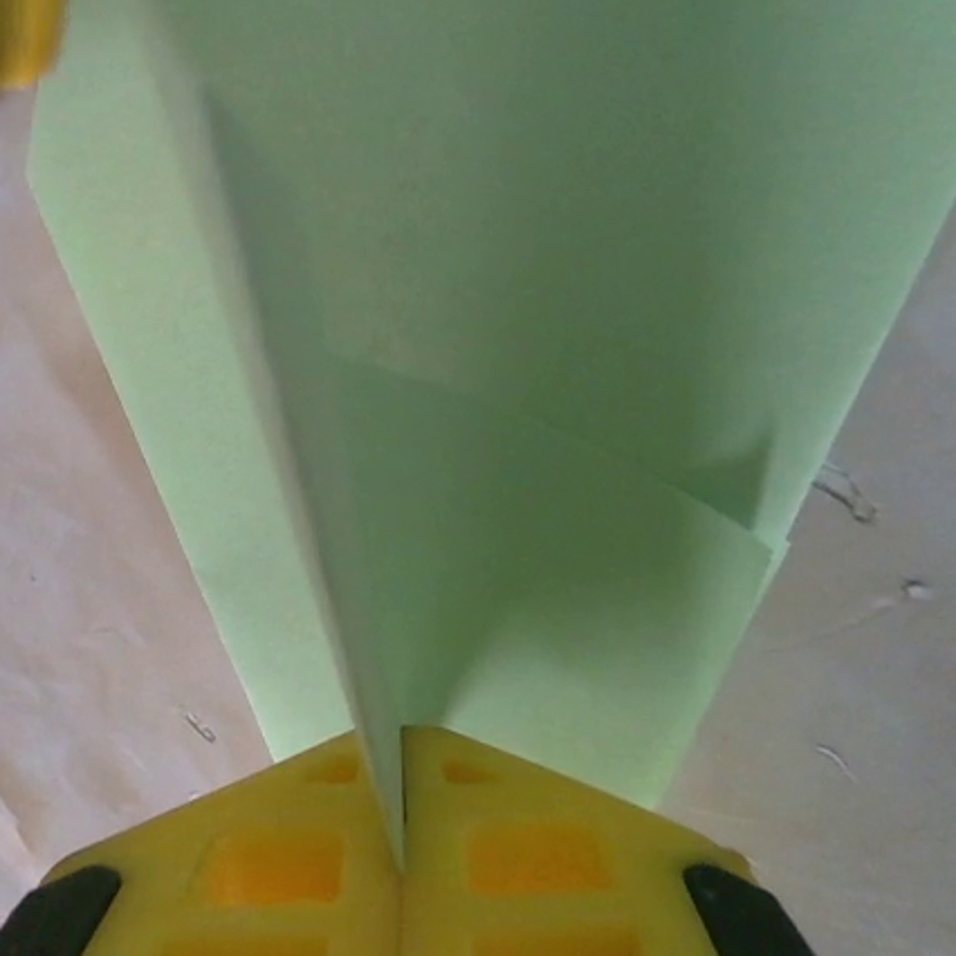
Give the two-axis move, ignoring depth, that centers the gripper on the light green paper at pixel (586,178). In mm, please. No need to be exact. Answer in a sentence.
For a straight-on approach to the light green paper at pixel (586,178), shift the end effector 17 mm right and 59 mm up.
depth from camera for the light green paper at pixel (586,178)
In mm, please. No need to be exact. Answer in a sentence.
In camera coordinates, the light green paper at pixel (586,178) has a depth of 80 mm.
